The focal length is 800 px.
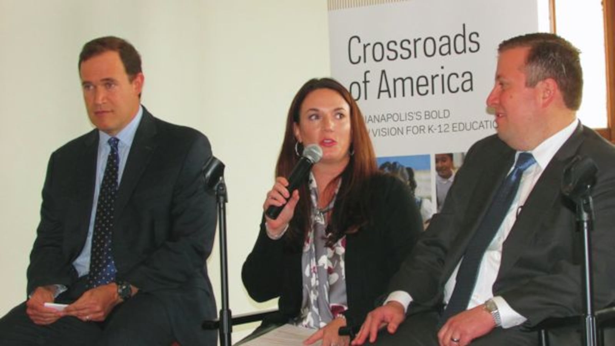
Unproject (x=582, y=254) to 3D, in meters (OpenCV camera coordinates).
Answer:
(0.73, 0.22, 2.12)

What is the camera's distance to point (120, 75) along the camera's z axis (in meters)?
3.53

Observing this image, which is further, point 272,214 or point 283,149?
point 283,149

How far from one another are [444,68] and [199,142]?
1139 millimetres

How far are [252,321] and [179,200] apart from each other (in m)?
0.70

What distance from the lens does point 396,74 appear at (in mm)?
3693

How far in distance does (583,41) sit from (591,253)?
7.93 feet

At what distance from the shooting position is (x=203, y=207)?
130 inches

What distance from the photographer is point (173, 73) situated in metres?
4.51

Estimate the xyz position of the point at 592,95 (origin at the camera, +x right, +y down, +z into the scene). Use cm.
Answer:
(152, -41, 423)

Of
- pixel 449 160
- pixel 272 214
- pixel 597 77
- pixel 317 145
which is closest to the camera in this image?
pixel 272 214

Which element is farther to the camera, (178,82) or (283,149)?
(178,82)

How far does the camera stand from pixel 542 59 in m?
2.69

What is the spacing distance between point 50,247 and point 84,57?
2.80ft

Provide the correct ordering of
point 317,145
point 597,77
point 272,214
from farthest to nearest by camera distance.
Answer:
1. point 597,77
2. point 317,145
3. point 272,214

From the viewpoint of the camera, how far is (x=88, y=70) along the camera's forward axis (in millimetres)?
3541

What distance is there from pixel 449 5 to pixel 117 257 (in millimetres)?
1820

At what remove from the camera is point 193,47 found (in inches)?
179

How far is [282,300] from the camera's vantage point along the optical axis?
3.12m

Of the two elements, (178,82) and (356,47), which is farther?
(178,82)

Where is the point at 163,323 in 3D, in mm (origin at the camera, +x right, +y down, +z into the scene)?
(-555, 584, 3078)

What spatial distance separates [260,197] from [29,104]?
137 centimetres

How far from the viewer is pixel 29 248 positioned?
4191 mm
